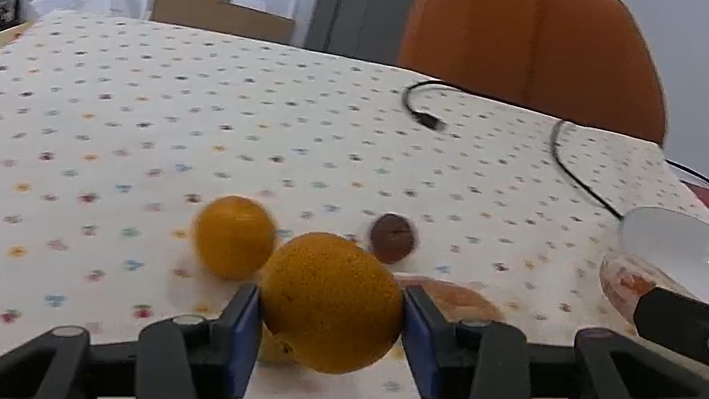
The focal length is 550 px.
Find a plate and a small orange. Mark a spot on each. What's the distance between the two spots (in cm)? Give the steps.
Plate: pixel (700, 255), depth ≈ 35.4 cm
Small orange: pixel (235, 228), depth ≈ 23.4 cm
Gap in the image plane ≈ 32.7 cm
Depth gap = 35.4 - 23.4 = 12.0 cm
Straight-line distance = sqrt(gap in the image plane^2 + depth gap^2) = sqrt(32.7^2 + 12.0^2) = 34.8 cm
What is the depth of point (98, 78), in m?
0.38
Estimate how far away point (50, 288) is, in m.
0.21
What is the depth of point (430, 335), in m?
0.11
